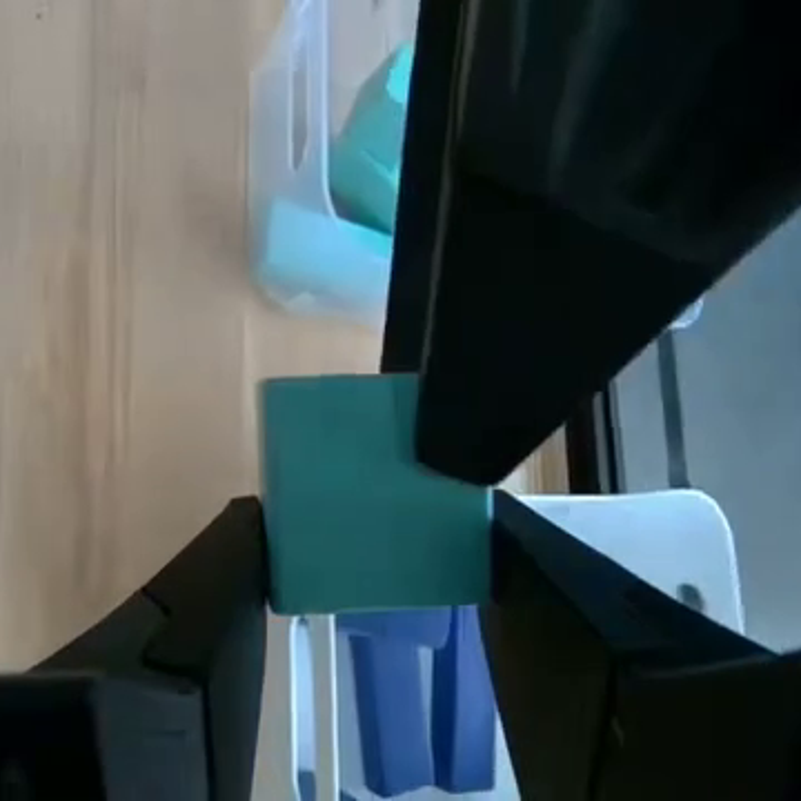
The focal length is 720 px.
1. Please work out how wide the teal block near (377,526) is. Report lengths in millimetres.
I'd say 29 mm.
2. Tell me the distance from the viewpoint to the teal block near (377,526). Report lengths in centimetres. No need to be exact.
The depth is 9 cm.
